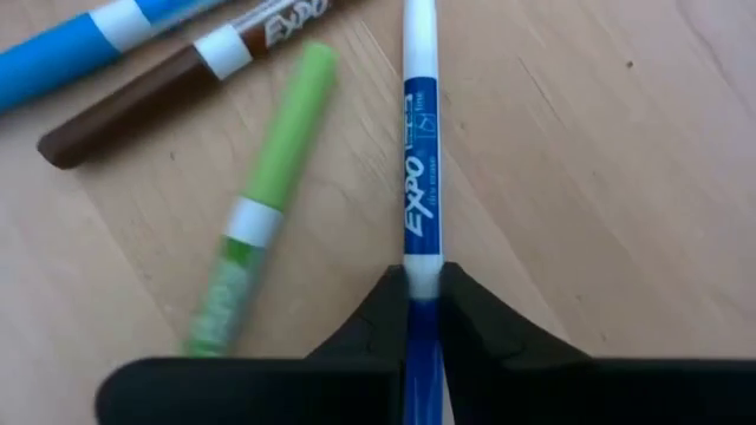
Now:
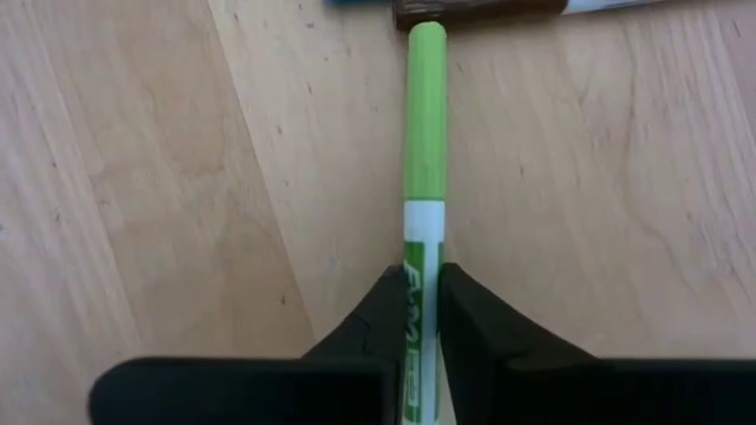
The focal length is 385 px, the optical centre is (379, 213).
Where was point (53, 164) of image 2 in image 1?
out of view
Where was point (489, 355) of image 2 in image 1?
on the gripper
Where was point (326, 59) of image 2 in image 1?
out of view
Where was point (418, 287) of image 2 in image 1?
moved
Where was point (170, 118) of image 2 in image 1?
out of view
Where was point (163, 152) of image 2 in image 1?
out of view
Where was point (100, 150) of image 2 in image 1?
out of view
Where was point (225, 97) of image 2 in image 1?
out of view
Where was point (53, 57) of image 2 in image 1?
out of view
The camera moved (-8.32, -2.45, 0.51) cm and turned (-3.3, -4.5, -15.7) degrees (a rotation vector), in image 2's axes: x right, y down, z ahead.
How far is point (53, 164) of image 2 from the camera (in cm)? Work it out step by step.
In image 1: out of view, so can't triangulate
Estimated depth: about 9.2 cm
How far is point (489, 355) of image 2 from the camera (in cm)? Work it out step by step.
In image 1: it moves with the camera, so can't triangulate
Estimated depth: about 6.3 cm
